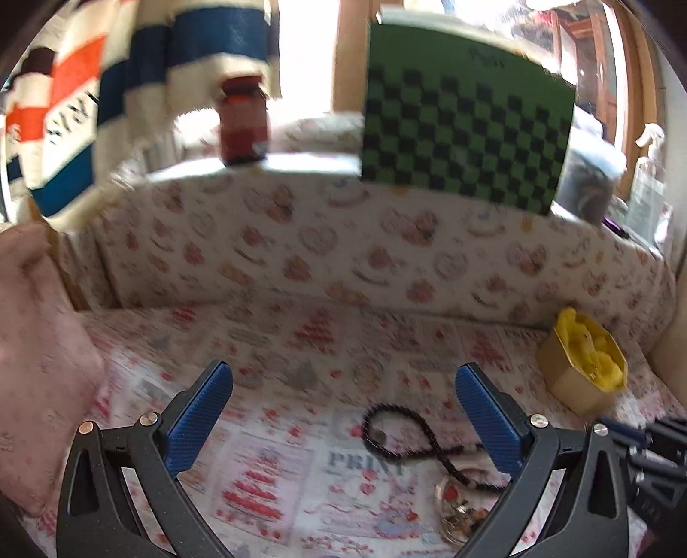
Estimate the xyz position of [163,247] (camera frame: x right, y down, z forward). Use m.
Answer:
(-0.224, -0.049, 0.275)

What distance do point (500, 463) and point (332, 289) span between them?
234 millimetres

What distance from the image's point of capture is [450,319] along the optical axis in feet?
0.90

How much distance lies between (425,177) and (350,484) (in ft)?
0.71

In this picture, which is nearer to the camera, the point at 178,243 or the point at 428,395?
the point at 428,395

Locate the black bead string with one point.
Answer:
(399, 447)

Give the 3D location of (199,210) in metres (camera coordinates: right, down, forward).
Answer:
(-0.151, -0.080, 0.241)

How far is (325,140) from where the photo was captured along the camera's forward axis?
0.28 m

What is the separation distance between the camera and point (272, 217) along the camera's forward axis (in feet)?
0.78

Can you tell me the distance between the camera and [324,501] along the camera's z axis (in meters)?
0.12

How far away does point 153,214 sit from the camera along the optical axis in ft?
0.82

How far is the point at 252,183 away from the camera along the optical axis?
22.1cm

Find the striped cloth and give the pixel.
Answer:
(64, 120)

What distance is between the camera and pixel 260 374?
206 mm

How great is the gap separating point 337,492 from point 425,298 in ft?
0.67

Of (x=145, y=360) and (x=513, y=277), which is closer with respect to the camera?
(x=145, y=360)

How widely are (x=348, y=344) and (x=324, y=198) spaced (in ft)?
0.44

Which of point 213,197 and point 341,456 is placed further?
point 213,197

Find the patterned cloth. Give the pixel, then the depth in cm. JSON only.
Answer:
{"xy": [275, 472], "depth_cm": 13.1}

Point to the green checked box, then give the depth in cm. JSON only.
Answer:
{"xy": [467, 128], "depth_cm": 14.7}

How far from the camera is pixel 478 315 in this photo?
274 mm
